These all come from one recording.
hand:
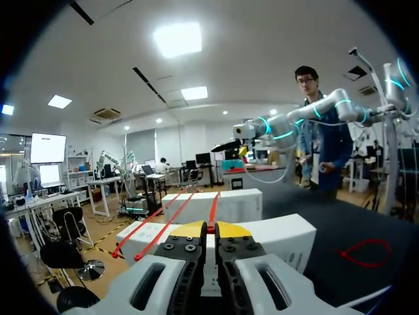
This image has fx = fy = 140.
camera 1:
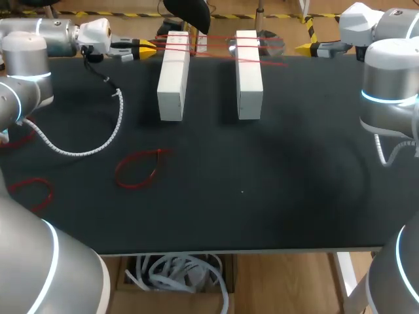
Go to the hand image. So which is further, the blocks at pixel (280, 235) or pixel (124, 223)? Pixel (124, 223).
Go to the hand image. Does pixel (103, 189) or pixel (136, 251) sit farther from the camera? Pixel (103, 189).
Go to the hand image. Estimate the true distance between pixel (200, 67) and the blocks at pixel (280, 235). 2.71 metres.
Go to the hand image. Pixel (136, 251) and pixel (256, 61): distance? 2.83 metres.
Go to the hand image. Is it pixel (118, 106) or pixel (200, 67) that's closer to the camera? Pixel (200, 67).
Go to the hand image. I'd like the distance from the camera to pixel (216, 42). 1.49 metres.
